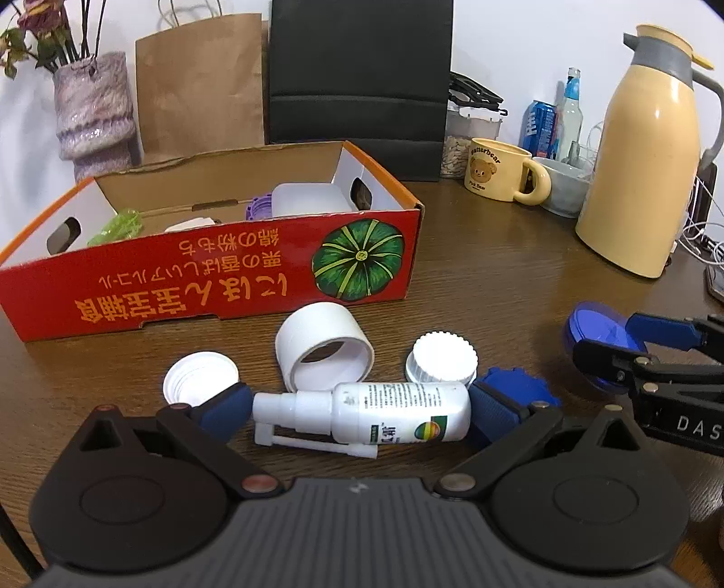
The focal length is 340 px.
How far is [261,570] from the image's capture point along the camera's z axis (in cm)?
3.6

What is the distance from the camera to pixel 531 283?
0.902 feet

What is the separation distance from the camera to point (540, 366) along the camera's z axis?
195mm

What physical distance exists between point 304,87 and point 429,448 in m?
0.433

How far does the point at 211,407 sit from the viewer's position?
0.345 ft

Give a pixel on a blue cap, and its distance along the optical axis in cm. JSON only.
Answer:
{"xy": [520, 385], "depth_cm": 16.1}

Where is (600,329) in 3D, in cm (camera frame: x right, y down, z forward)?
(14.9, 1.7, 17.1)

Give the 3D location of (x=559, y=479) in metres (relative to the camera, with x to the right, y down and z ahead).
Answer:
(0.041, 0.036, 0.053)

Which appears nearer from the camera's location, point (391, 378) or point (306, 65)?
point (391, 378)

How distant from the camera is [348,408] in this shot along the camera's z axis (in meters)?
0.129

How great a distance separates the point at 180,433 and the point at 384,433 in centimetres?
8.0

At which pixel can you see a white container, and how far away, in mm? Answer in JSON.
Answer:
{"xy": [311, 197], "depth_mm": 262}

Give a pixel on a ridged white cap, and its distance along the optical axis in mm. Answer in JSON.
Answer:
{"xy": [443, 358], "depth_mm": 176}

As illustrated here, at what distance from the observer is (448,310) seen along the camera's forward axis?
0.238m

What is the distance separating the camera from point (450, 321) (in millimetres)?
228

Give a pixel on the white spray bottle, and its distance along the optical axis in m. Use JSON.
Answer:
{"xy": [388, 409], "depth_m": 0.129}

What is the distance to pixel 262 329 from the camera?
0.689ft

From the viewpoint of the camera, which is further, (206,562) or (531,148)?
(531,148)

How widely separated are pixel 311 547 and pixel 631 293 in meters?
0.381

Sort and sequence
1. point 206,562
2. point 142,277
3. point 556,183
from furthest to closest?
point 556,183
point 142,277
point 206,562

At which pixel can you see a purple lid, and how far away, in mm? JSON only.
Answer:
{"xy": [259, 209], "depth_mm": 298}

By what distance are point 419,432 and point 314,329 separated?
0.064m

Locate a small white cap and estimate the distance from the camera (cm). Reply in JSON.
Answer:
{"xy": [198, 377], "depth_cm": 15.5}
